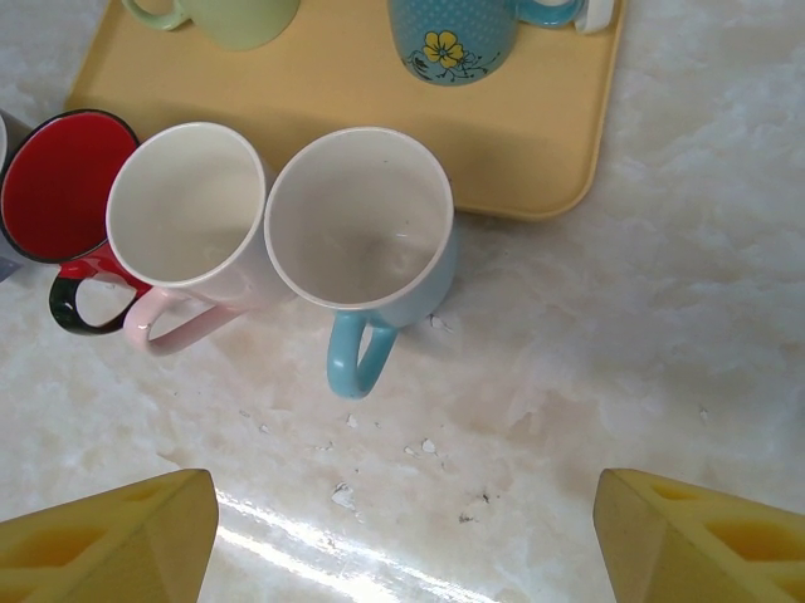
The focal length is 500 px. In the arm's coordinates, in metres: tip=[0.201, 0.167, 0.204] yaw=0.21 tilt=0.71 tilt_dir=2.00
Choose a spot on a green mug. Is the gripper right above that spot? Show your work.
Green mug: at (235, 24)
Going straight down, the gripper lands at: (467, 448)
Error right in the picture: about -0.152 m
Error up in the picture: about 0.292 m
Picture right, in the arm's axes = (cos(yaw), sin(yaw)) = (cos(0.21), sin(0.21)) = (0.978, 0.208)
Picture up, in the arm's axes = (-sin(yaw), cos(yaw)) = (-0.208, 0.978)
Move = error right * picture right + error up * picture up = -0.152 * (0.978, 0.208) + 0.292 * (-0.208, 0.978) = (-0.209, 0.254) m
Target = tip + move = (0.201, 0.167) + (-0.209, 0.254) = (-0.008, 0.421) m
Distance to move = sqrt((-0.209)^2 + 0.254^2) = 0.329 m
Lined up (within 0.02 m)? 0.329 >= 0.02, so no
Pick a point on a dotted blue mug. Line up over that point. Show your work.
Dotted blue mug: at (450, 43)
Going straight down, the gripper lands at: (467, 448)
Error right in the picture: about 0.002 m
Error up in the picture: about 0.234 m
Picture right, in the arm's axes = (cos(yaw), sin(yaw)) = (cos(0.21), sin(0.21)) = (0.978, 0.208)
Picture up, in the arm's axes = (-sin(yaw), cos(yaw)) = (-0.208, 0.978)
Move = error right * picture right + error up * picture up = 0.002 * (0.978, 0.208) + 0.234 * (-0.208, 0.978) = (-0.047, 0.229) m
Target = tip + move = (0.201, 0.167) + (-0.047, 0.229) = (0.154, 0.396) m
Distance to move = sqrt((-0.047)^2 + 0.229^2) = 0.234 m
Already lined up (within 0.02 m)? 0.234 >= 0.02, so no
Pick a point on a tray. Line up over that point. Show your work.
Tray: at (516, 135)
Going straight down, the gripper lands at: (467, 448)
Error right in the picture: about 0.038 m
Error up in the picture: about 0.192 m
Picture right, in the arm's axes = (cos(yaw), sin(yaw)) = (cos(0.21), sin(0.21)) = (0.978, 0.208)
Picture up, in the arm's axes = (-sin(yaw), cos(yaw)) = (-0.208, 0.978)
Move = error right * picture right + error up * picture up = 0.038 * (0.978, 0.208) + 0.192 * (-0.208, 0.978) = (-0.003, 0.196) m
Target = tip + move = (0.201, 0.167) + (-0.003, 0.196) = (0.198, 0.363) m
Distance to move = sqrt((-0.003)^2 + 0.196^2) = 0.196 m
Already lined up (within 0.02 m)? 0.196 >= 0.02, so no
